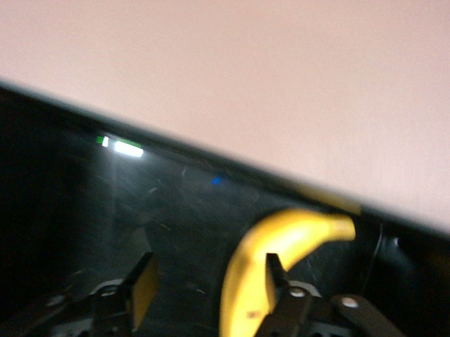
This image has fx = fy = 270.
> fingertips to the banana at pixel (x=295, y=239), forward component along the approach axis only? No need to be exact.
About 5 cm.
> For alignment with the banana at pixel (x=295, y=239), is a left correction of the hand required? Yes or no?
No.
